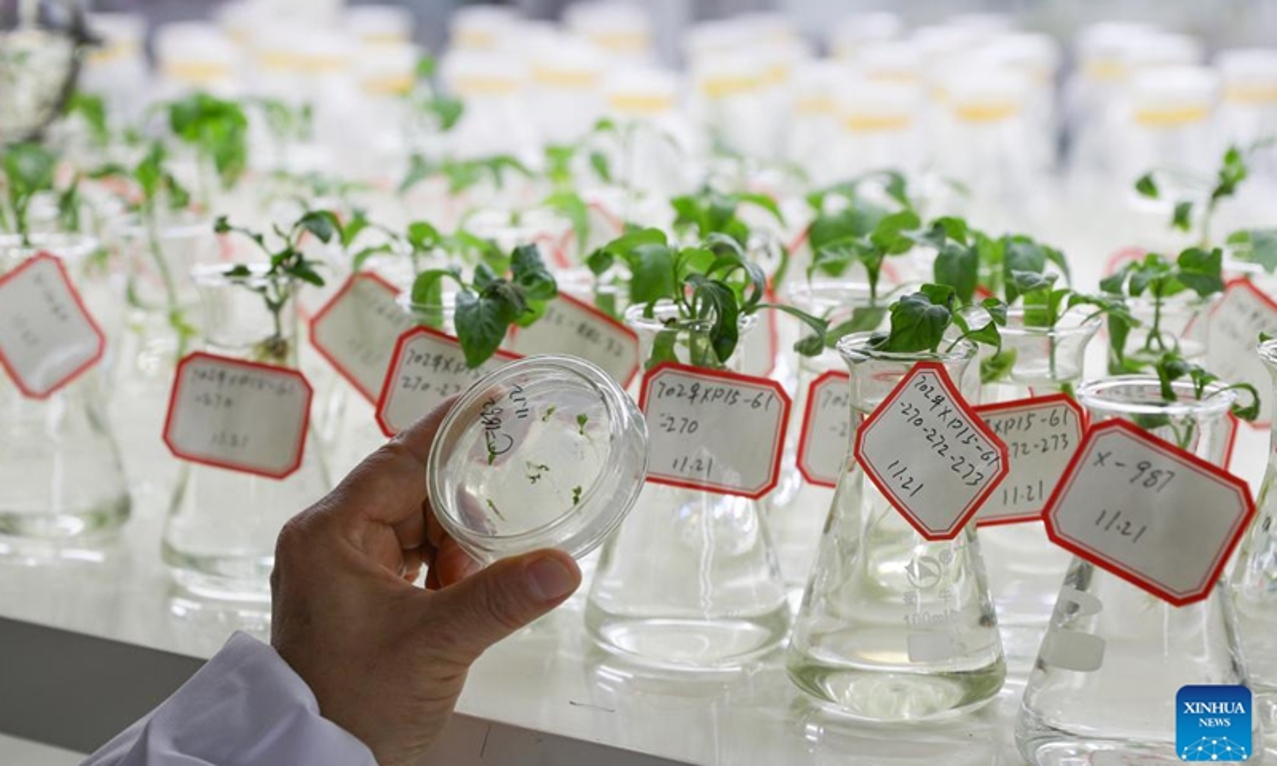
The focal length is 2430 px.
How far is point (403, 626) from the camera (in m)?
0.790
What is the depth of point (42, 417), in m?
1.059
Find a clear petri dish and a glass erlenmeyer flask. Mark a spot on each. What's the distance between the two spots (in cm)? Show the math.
Clear petri dish: at (538, 460), depth ≈ 79.9 cm
Glass erlenmeyer flask: at (893, 586), depth ≈ 83.2 cm
Difference in the image plane ≈ 12.8 cm
Depth difference = 83.2 − 79.9 = 3.3 cm
Total distance = √(difference in the image plane² + depth difference²) = √(12.8² + 3.3²) = 13.2 cm
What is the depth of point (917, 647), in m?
0.828
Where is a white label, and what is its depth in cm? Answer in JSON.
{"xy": [1150, 513], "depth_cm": 77.5}
